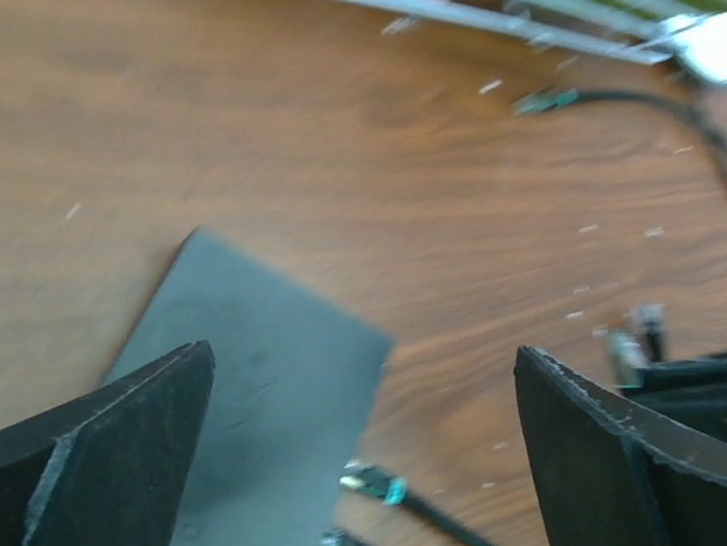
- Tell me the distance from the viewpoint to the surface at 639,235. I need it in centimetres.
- 40.4 cm
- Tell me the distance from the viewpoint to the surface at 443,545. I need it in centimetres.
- 26.5 cm
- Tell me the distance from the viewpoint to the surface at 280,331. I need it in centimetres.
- 22.2 cm
